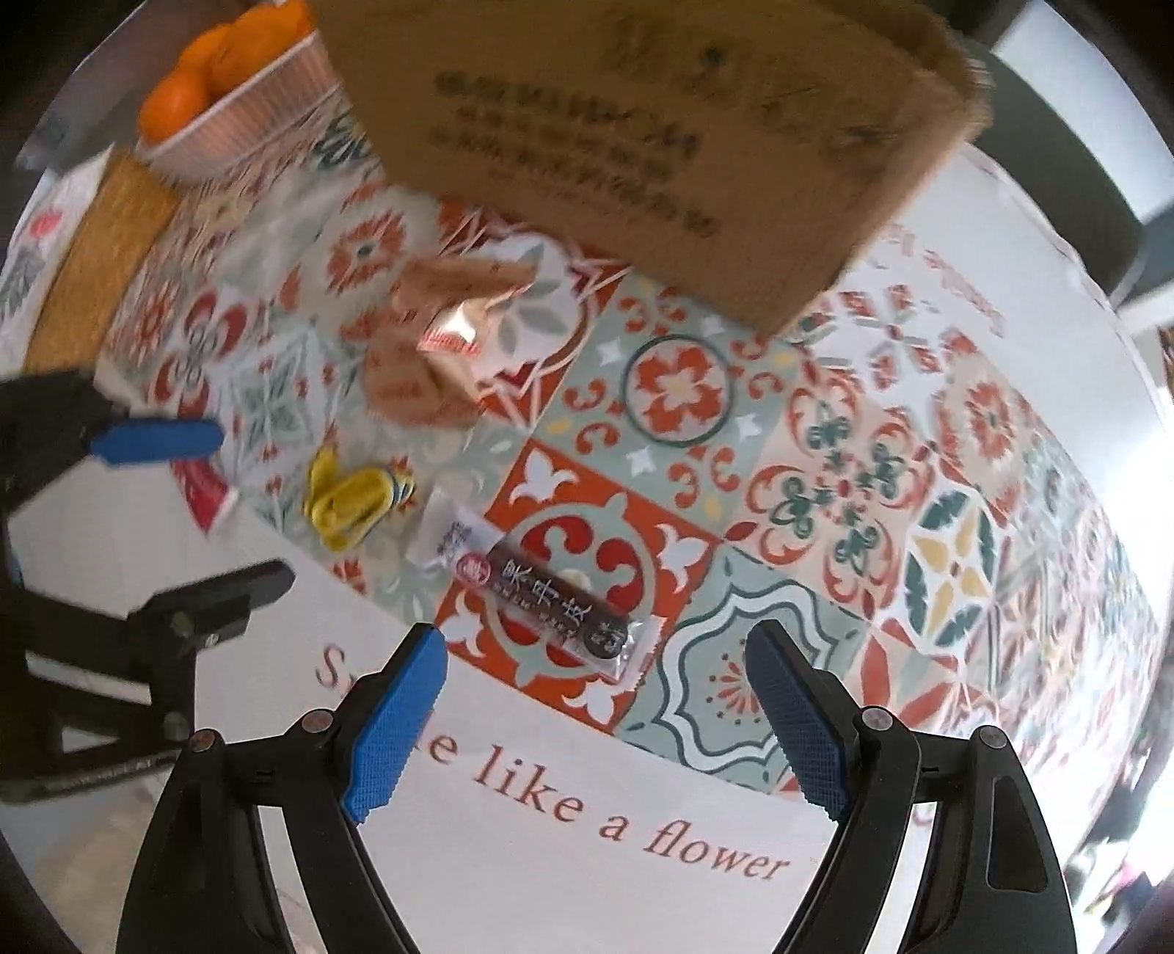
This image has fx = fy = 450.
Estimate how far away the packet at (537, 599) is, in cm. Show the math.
Real size ≈ 10.1 cm
Edge pixels: (421, 522), (629, 661)
Size in pixels = sqrt((629 - 421)^2 + (661 - 522)^2) = 250 px
Depth = focal length * real size / size in pixels = 450 * 10.1 / 250 = 18.2 cm
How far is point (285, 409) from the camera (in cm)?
19.1
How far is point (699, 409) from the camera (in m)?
0.192
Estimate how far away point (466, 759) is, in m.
0.182
